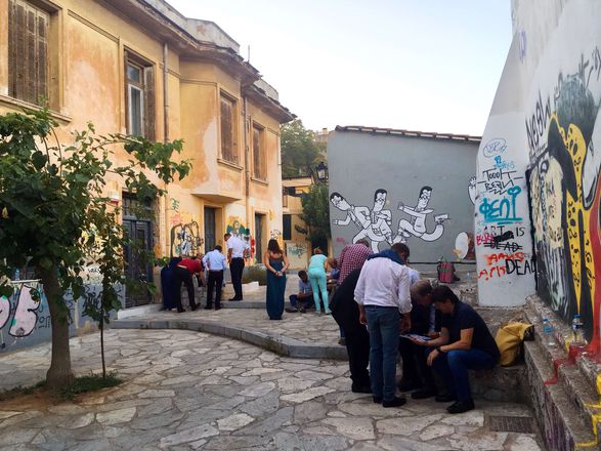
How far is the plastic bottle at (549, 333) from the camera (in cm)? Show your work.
Edges: (546, 317), (551, 346)
Physical size ≈ 27.0 cm
Size in the image = √((551 - 546)² + (346 - 317)²) = 29 px
Focal length ≈ 510 px
Distance = focal length × physical size / size in the image = 510 × 27.0 / 29 = 474.8 cm
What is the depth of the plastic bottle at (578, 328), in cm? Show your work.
Edges: (578, 314), (579, 346)
Physical size ≈ 24.8 cm
Size in the image = √((579 - 578)² + (346 - 314)²) = 32 px
Distance = focal length × physical size / size in the image = 510 × 24.8 / 32 = 395.2 cm
